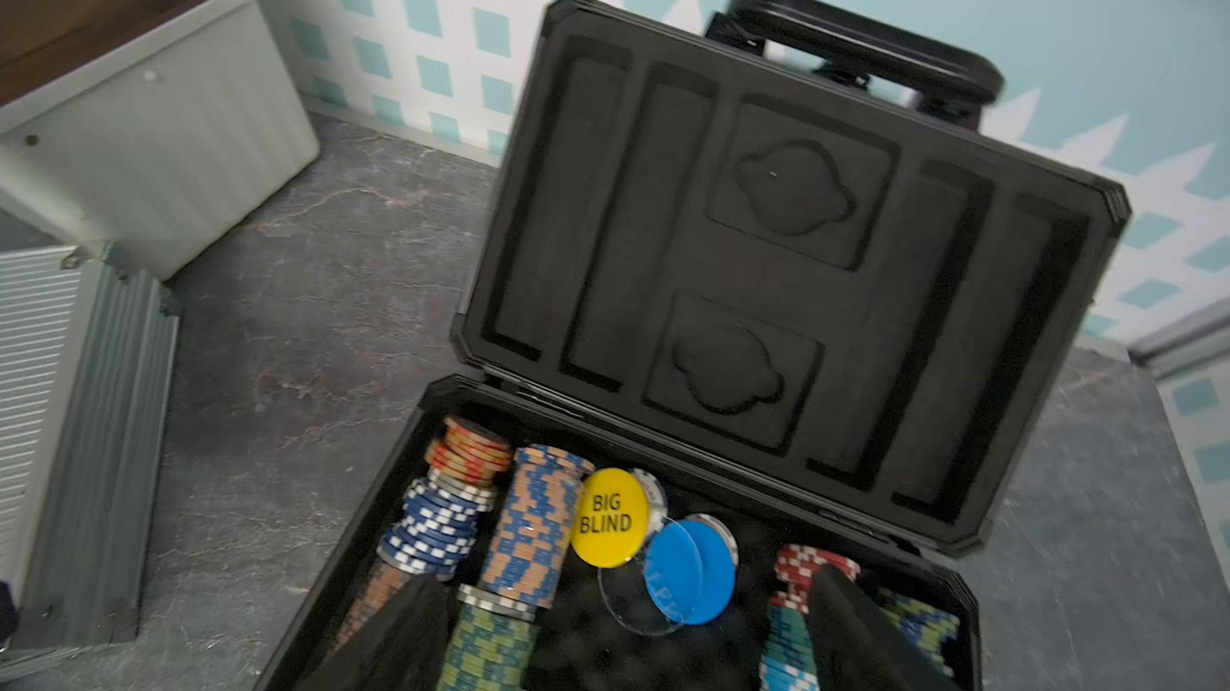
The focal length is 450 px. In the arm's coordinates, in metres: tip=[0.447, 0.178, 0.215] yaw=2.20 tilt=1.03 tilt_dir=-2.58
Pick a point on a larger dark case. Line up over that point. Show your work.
Larger dark case: pixel (789, 254)
Going straight down, the gripper lands at: (582, 637)
Offset right in the picture ~ 0.104 m
Offset up in the picture ~ 0.174 m
Picture right, in the arm's axes = (cos(yaw), sin(yaw)) = (cos(2.20), sin(2.20)) = (-0.589, 0.808)
Picture up, in the arm's axes = (-sin(yaw), cos(yaw)) = (-0.808, -0.589)
Move = offset right * picture right + offset up * picture up = 0.104 * (-0.589, 0.808) + 0.174 * (-0.808, -0.589) = (-0.202, -0.018) m
New position = tip + move = (0.447, 0.178) + (-0.202, -0.018) = (0.245, 0.160) m
Length of the move = sqrt((-0.202)**2 + (-0.018)**2) = 0.203 m
Lined up before moving (within 0.02 m)? 0.203 >= 0.02, so no
